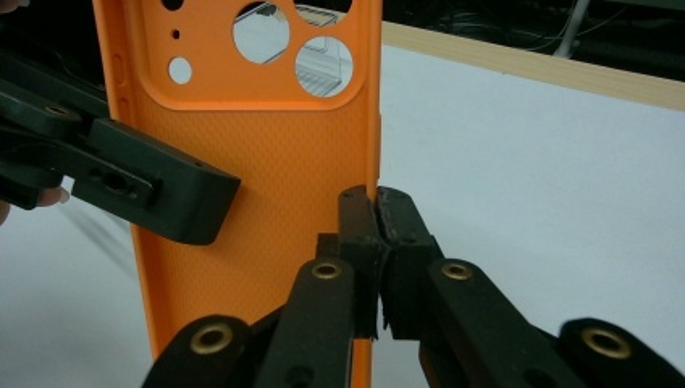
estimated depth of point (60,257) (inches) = 11
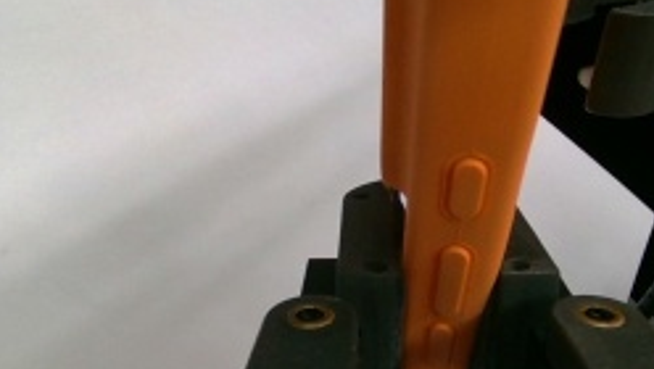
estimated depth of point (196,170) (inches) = 12
